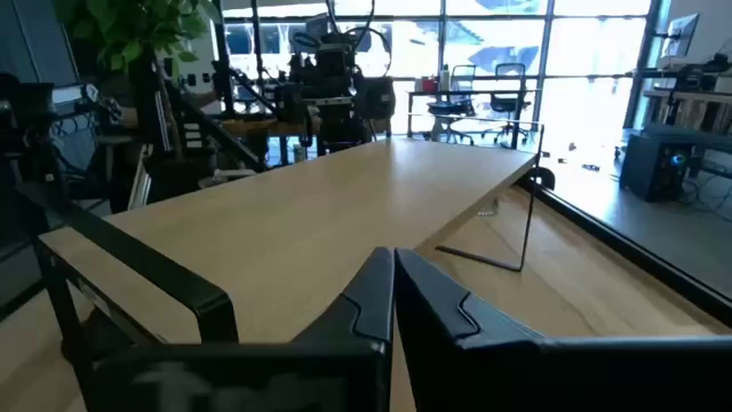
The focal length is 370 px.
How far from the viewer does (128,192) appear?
0.75 metres

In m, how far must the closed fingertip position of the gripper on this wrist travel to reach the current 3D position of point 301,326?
0.06

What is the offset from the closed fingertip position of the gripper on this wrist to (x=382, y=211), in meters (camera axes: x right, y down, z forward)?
(0.002, -0.016, 0.150)

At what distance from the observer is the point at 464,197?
0.923 feet

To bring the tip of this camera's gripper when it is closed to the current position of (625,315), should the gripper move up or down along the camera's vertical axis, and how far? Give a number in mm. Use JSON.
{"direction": "down", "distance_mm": 91}

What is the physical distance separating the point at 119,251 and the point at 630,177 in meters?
3.90

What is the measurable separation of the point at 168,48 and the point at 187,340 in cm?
54.6

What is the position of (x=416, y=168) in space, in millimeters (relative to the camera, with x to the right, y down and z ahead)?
(51, -38, 366)

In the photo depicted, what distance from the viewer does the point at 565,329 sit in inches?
14.08

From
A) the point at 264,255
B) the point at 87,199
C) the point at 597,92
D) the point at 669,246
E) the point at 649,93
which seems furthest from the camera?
the point at 597,92

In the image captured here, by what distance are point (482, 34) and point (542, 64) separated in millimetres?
720

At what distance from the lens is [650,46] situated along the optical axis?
3633 mm

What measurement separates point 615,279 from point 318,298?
1.387ft

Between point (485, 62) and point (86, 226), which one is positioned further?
point (485, 62)

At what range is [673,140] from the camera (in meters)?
2.88

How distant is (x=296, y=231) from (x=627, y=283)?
1.338ft

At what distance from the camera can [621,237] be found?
507mm

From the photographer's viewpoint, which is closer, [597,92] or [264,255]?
[264,255]

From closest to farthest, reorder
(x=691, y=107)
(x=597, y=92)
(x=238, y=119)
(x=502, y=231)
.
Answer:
(x=502, y=231)
(x=238, y=119)
(x=691, y=107)
(x=597, y=92)

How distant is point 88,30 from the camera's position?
0.48 m

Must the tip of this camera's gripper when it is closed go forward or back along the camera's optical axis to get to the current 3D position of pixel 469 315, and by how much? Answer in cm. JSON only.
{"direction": "back", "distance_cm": 4.3}

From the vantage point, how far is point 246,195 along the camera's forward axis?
11.65 inches

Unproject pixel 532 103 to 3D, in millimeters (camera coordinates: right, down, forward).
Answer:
(1868, -1154, 4123)

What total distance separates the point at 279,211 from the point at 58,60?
9.811 ft

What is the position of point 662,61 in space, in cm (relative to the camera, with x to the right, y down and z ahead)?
(287.7, -140.8, 355.4)

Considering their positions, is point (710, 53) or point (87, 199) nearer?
point (87, 199)

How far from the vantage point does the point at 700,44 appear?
3221 millimetres
